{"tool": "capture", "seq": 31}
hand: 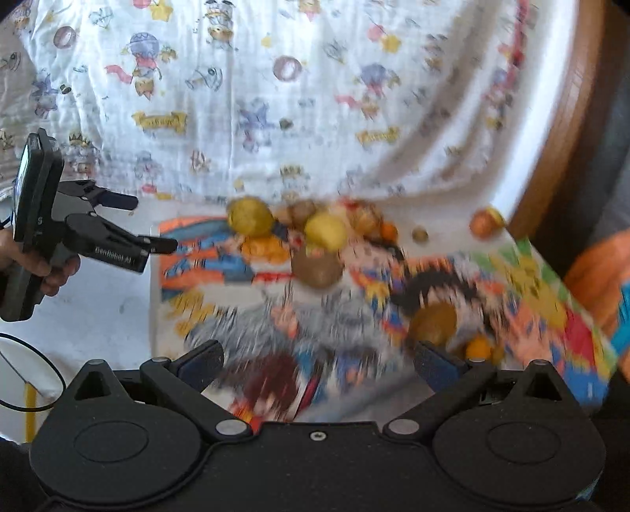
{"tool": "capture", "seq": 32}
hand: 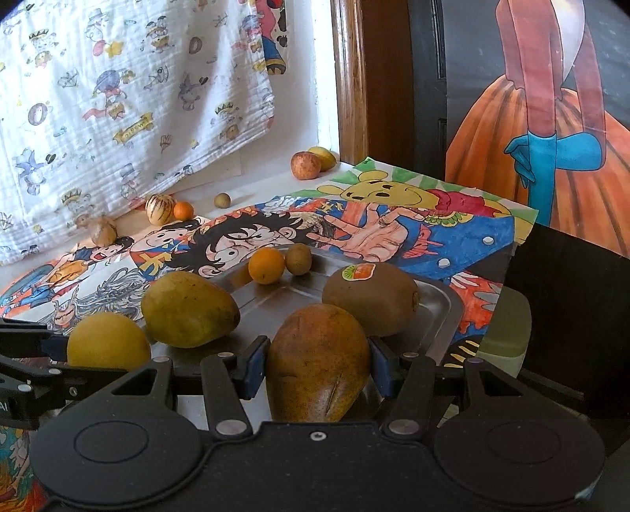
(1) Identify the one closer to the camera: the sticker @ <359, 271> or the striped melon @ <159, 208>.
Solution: the sticker
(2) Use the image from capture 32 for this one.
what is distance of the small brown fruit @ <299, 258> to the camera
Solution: 260 mm
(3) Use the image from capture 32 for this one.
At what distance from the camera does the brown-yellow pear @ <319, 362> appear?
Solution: 109 mm
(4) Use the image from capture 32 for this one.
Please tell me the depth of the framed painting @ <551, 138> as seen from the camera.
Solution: 447 mm
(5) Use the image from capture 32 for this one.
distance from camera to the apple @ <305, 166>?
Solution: 552 mm
